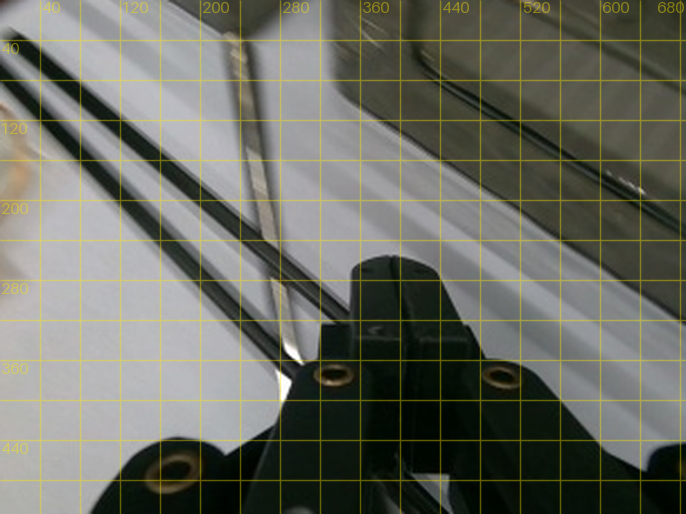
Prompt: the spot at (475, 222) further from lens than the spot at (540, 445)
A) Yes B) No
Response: A

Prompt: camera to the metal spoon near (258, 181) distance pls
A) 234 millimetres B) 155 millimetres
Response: B

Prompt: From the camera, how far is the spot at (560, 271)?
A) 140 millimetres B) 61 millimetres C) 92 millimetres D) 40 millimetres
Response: A

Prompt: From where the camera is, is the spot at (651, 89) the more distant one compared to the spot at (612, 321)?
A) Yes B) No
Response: A

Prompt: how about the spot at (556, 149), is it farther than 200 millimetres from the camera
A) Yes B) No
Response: B

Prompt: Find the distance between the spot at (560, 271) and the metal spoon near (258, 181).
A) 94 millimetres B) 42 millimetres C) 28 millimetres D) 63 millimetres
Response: A

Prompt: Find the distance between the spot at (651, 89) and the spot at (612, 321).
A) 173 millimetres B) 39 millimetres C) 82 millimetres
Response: C

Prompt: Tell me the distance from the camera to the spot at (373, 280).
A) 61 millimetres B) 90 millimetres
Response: B

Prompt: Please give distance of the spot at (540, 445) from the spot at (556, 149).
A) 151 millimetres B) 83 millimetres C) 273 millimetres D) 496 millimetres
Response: B

